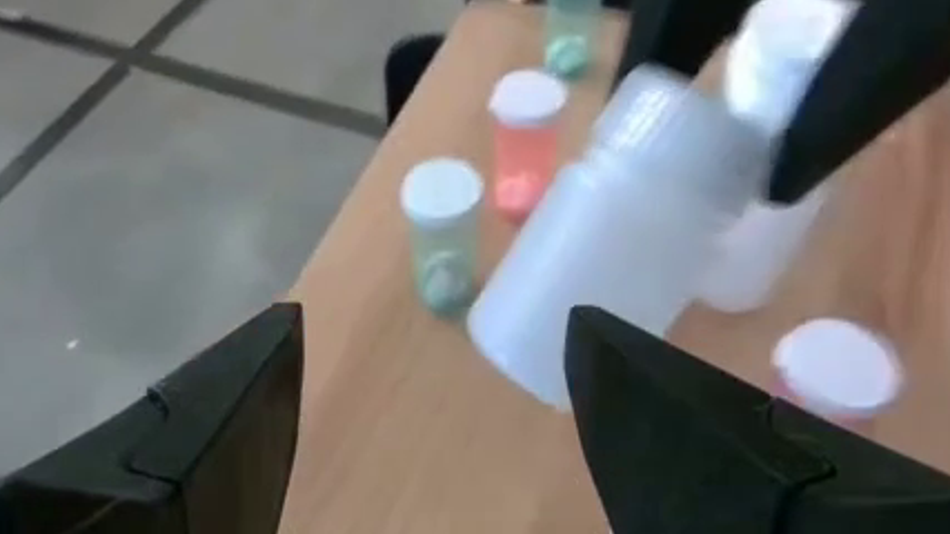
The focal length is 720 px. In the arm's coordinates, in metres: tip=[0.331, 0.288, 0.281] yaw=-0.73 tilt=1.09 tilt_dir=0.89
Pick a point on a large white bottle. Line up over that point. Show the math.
Large white bottle: pixel (795, 21)
Spot straight below the gripper: below the image
Error right in the image: about 0.126 m
Error up in the image: about 0.154 m
Image right, in the arm's axes = (cos(yaw), sin(yaw)) = (cos(-0.73), sin(-0.73)) = (0.745, -0.667)
Image up, in the arm's axes = (-sin(yaw), cos(yaw)) = (0.667, 0.745)
Move = error right * image right + error up * image up = 0.126 * (0.745, -0.667) + 0.154 * (0.667, 0.745) = (0.197, 0.031) m
New position = tip + move = (0.331, 0.288) + (0.197, 0.031) = (0.528, 0.319) m
Distance to move = sqrt(0.197^2 + 0.031^2) = 0.199 m
Already lined up (within 0.02 m)? 0.199 >= 0.02, so no
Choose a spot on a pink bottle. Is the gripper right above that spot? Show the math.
Pink bottle: pixel (528, 96)
Spot straight below the gripper: below the image
Error right in the image: about 0.035 m
Error up in the image: about 0.152 m
Image right, in the arm's axes = (cos(yaw), sin(yaw)) = (cos(-0.73), sin(-0.73)) = (0.745, -0.667)
Image up, in the arm's axes = (-sin(yaw), cos(yaw)) = (0.667, 0.745)
Move = error right * image right + error up * image up = 0.035 * (0.745, -0.667) + 0.152 * (0.667, 0.745) = (0.127, 0.090) m
New position = tip + move = (0.331, 0.288) + (0.127, 0.090) = (0.458, 0.378) m
Distance to move = sqrt(0.127^2 + 0.090^2) = 0.156 m
Lined up (within 0.02 m)? 0.156 >= 0.02, so no
